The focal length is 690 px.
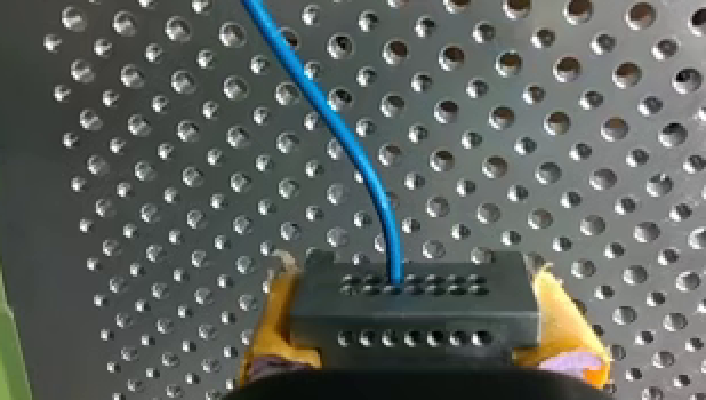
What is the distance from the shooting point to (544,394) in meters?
0.085

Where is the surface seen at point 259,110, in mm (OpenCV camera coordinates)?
(-36, -34, 269)

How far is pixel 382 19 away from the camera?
0.240 meters

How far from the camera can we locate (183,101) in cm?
27.1

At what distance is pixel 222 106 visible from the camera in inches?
10.57

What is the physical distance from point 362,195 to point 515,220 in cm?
6.2

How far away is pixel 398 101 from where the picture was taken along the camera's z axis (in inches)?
10.12

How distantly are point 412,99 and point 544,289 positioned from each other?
13.1 cm

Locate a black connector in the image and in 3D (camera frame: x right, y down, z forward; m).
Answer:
(414, 305), at (0.011, 0.019, 0.121)

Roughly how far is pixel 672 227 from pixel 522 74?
8.4 centimetres

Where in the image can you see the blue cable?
[321,101]

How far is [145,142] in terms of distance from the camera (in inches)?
11.16

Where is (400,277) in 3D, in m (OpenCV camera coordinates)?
(0.009, 0.015, 0.128)

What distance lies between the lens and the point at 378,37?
0.244 m

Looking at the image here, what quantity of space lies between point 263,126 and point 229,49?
3.2cm

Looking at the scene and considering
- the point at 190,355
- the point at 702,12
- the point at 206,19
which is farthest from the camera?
the point at 190,355

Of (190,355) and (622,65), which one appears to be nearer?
(622,65)

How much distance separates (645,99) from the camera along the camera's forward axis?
235 millimetres

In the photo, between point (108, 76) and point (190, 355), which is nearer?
point (108, 76)
